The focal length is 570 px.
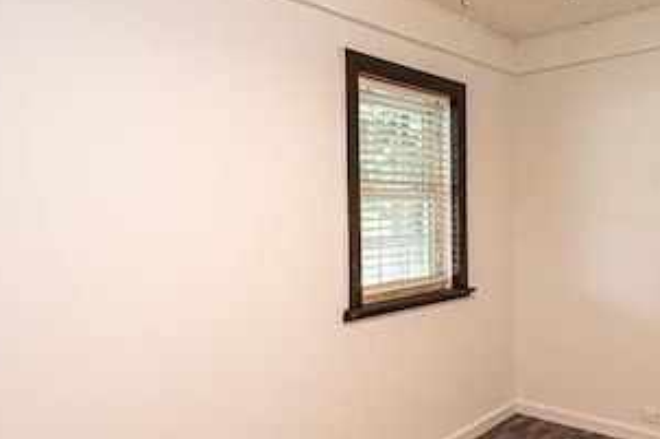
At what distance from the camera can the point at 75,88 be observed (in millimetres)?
1959

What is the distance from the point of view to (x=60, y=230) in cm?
193

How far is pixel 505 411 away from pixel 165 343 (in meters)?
2.57

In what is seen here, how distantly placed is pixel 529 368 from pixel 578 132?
1629 mm

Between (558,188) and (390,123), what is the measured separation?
1.36 m

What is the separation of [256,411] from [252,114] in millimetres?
1228

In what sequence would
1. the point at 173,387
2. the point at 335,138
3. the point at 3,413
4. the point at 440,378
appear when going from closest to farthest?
the point at 3,413 → the point at 173,387 → the point at 335,138 → the point at 440,378

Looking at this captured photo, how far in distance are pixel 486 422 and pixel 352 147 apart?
2049 millimetres

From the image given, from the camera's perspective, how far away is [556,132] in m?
3.67

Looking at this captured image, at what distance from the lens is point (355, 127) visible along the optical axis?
2.78 metres

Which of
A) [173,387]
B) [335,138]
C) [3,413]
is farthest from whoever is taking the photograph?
[335,138]

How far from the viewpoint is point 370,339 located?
2.89m

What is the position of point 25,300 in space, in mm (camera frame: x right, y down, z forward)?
(-911, 243, 1860)

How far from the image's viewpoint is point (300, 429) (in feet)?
8.48

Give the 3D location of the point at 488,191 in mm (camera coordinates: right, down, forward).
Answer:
(1056, -189, 3664)

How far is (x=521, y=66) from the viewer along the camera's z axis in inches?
150

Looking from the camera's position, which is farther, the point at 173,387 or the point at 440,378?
the point at 440,378

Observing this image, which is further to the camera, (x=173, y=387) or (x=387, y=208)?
(x=387, y=208)

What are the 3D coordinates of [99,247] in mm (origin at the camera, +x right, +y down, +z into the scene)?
(-752, 91, 2007)

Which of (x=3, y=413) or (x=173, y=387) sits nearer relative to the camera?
(x=3, y=413)

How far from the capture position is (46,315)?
1.90m

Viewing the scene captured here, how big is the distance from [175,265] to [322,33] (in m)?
1.26

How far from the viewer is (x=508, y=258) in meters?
3.83
